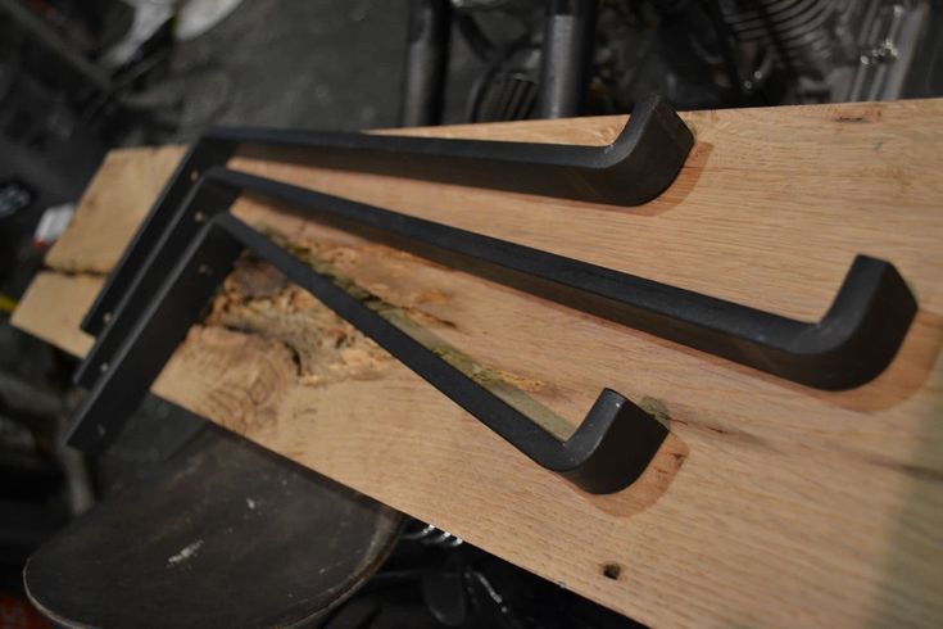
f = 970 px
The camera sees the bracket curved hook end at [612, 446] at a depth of 35 cm.
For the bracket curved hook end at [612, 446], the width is 4 cm.
